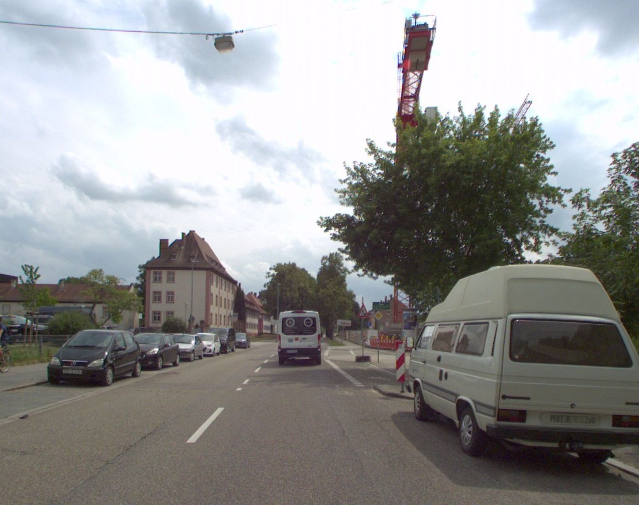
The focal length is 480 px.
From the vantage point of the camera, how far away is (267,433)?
6.89 meters

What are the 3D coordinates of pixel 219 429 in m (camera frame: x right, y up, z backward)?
(-1.60, -2.75, -7.11)

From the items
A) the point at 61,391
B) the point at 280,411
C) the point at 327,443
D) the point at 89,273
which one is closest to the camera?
the point at 327,443

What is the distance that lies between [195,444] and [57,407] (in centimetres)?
490

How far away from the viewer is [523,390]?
5427mm

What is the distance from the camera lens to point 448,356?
23.1ft

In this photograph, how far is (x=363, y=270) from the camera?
21525mm

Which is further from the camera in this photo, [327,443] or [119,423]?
[119,423]

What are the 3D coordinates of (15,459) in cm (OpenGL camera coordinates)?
(-376, -249, -532)

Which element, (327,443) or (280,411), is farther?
(280,411)

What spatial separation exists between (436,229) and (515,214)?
2.69m

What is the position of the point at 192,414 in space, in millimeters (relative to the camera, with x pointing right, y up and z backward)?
(-2365, -2933, -8280)

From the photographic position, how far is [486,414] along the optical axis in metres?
5.53

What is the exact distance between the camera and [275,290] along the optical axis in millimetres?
75787

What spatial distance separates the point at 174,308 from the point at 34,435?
73700mm

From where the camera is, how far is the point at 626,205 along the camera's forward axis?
1152cm

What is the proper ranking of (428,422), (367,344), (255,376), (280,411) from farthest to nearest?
(367,344) > (255,376) > (280,411) > (428,422)

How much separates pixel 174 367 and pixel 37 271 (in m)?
9.38

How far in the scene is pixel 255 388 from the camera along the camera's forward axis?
12.4 meters

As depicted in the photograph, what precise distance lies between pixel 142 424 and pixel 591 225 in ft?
32.5

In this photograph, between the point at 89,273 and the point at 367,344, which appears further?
the point at 367,344

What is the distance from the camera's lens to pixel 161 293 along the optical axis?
3058 inches

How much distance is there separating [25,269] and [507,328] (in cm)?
2454
